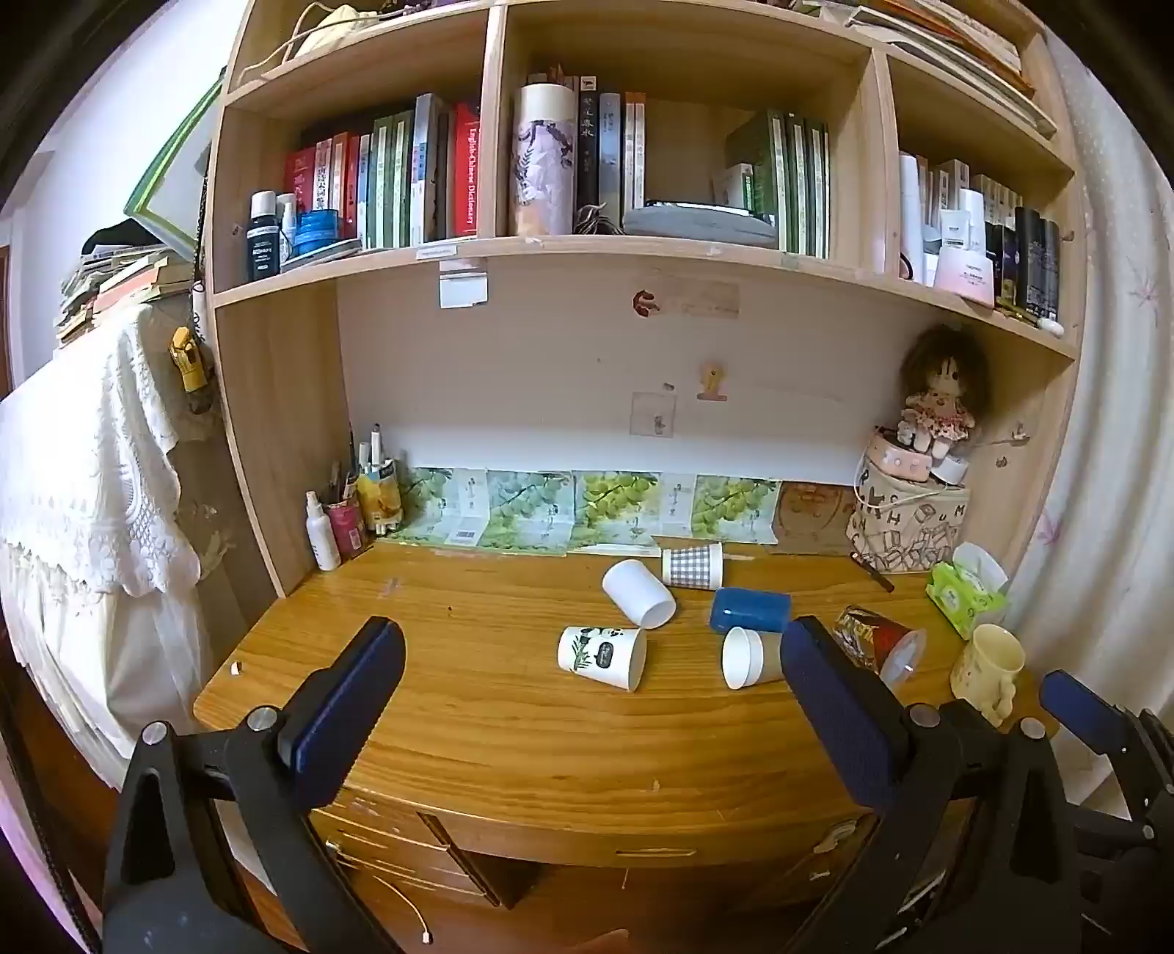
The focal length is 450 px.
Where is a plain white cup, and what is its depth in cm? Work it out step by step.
Location: (629, 584)
Edge pixels: (614, 565), (664, 622)
Apparent size = sqrt((664 - 614)**2 + (622 - 565)**2) = 76 px
True size ~ 10.1 cm
Depth = focal length * true size / apparent size = 450 * 10.1 / 76 = 59.8 cm
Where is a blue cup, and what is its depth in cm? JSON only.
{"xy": [760, 610], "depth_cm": 50.8}
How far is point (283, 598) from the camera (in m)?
0.572
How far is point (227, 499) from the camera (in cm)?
50.6
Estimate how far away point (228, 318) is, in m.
0.410
